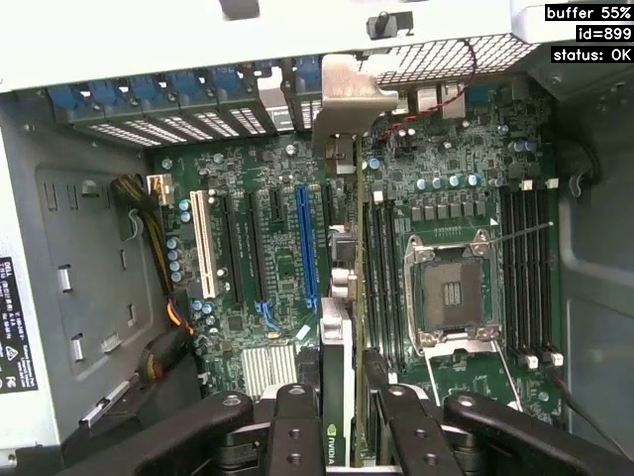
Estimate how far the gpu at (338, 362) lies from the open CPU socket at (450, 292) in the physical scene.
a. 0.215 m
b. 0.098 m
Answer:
a
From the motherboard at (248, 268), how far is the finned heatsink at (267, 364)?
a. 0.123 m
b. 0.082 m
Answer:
b
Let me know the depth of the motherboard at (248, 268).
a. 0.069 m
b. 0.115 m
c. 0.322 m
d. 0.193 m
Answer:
c
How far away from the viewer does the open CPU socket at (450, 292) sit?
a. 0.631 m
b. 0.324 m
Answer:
b
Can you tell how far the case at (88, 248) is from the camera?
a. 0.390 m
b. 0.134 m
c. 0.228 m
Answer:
c
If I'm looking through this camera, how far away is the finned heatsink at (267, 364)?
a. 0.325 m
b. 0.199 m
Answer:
a
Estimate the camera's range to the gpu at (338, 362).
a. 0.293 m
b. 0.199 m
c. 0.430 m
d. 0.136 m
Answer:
d
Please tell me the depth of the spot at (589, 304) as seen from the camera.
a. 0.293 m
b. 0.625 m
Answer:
a
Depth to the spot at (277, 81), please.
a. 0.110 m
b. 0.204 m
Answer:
b
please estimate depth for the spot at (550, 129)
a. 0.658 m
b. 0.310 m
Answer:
b
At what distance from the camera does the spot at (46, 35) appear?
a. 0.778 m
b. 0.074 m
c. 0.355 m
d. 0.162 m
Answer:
d
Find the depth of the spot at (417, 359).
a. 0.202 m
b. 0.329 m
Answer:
b
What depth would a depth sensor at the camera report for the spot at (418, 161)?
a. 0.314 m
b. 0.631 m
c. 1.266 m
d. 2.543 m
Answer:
a
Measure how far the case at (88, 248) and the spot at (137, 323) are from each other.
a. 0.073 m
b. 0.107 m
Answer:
a
